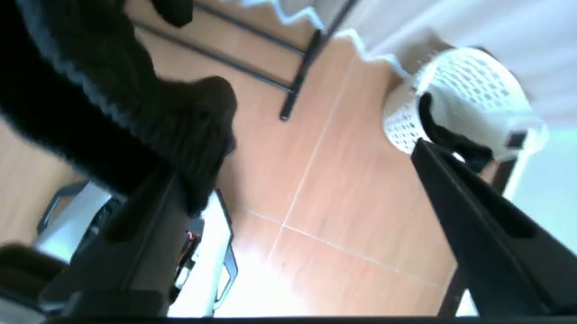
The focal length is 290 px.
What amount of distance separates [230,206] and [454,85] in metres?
1.058

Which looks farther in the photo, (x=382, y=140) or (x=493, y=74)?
(x=382, y=140)

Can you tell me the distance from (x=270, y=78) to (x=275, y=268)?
80.0 centimetres

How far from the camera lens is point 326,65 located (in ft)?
4.117

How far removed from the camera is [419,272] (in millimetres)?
1339

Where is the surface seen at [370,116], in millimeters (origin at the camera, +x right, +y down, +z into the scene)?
(361, -205, 1285)

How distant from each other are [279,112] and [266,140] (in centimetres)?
13.0

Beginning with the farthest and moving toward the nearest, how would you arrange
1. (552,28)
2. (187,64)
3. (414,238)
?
(414,238) > (187,64) > (552,28)

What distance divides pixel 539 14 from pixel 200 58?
42.57 inches

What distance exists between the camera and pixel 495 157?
1000 mm

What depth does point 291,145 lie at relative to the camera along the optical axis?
1240mm

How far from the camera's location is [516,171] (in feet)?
4.255

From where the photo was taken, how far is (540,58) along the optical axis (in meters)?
0.890

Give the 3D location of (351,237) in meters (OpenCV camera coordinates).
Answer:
(0.279, 0.324, 1.290)

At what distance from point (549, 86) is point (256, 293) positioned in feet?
4.328

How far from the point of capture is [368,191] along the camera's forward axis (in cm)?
129.2

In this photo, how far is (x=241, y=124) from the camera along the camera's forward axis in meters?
1.209

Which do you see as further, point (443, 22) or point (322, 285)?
point (322, 285)

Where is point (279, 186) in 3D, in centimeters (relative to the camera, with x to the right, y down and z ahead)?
(-3.5, 9.9, 123.9)

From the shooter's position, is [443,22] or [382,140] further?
[382,140]

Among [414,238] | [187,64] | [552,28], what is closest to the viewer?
[552,28]

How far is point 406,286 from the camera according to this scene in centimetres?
133.2

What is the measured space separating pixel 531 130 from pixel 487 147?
0.156 meters
